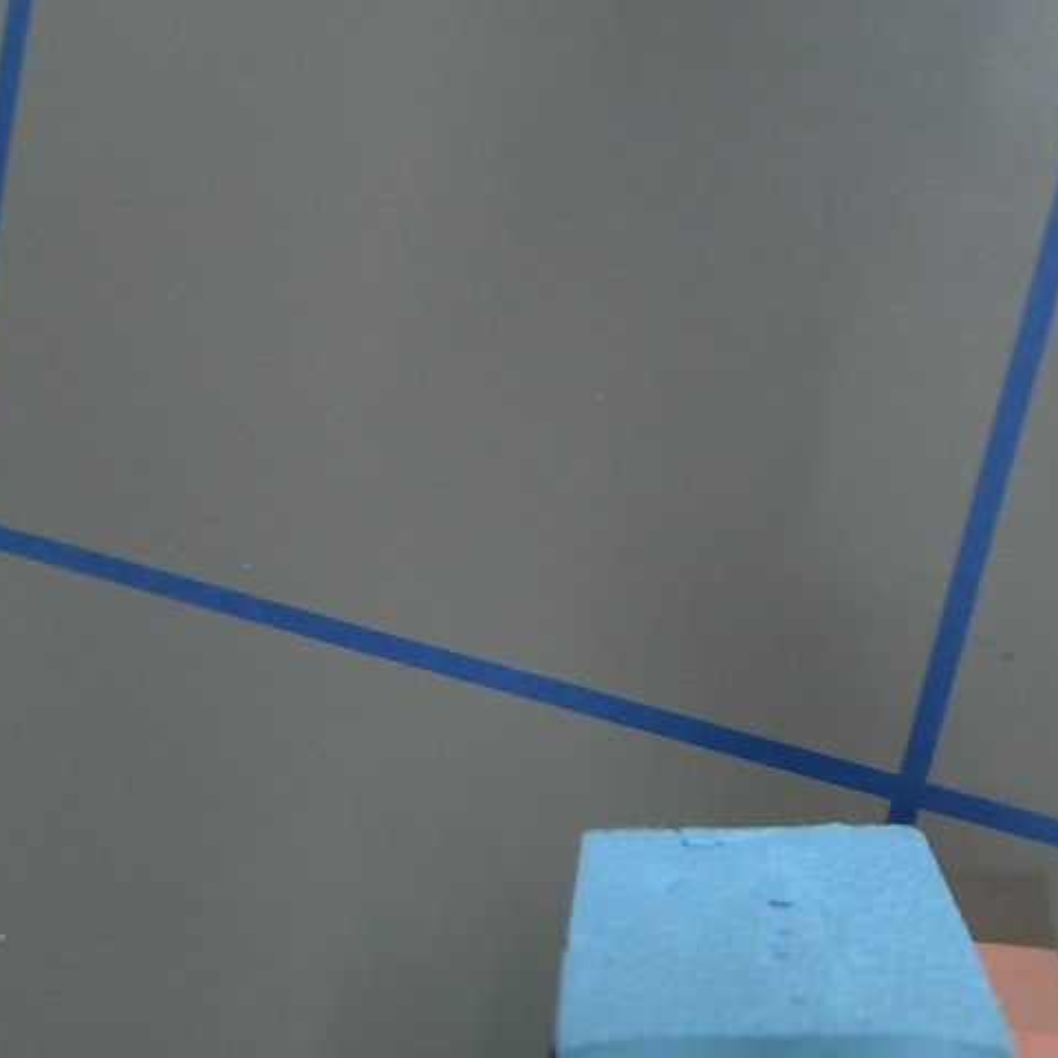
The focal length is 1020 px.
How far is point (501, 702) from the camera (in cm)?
38.5
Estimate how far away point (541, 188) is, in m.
0.368
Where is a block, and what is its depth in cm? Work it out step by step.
Pixel: (774, 942)
Opposite edges: (569, 941), (970, 941)
Span in pixels = 970 - 569 = 401 px
Physical span ≈ 5.0 cm
Distance = focal length · physical span / span in pixels = 1020 · 5.0 / 401 = 12.7 cm
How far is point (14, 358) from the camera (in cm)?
40.2
